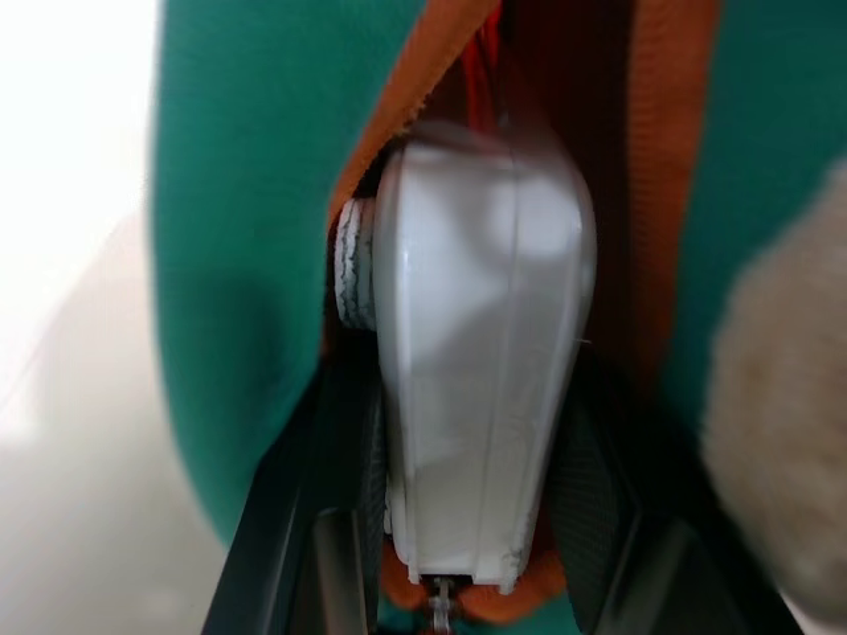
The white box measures 2.5 centimetres across.
